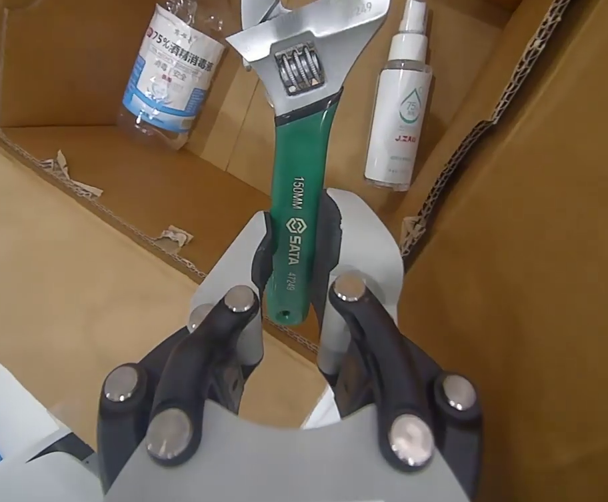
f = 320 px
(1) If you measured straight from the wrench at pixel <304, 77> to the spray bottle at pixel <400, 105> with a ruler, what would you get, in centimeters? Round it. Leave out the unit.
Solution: 16
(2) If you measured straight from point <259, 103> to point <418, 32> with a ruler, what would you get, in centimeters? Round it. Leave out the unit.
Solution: 15
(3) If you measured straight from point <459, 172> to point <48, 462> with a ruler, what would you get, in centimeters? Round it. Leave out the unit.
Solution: 58
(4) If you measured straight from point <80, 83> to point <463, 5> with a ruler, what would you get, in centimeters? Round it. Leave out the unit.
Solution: 32
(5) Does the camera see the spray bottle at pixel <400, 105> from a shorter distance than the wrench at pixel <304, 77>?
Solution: No.
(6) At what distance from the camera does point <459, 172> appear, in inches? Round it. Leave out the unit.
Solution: 6
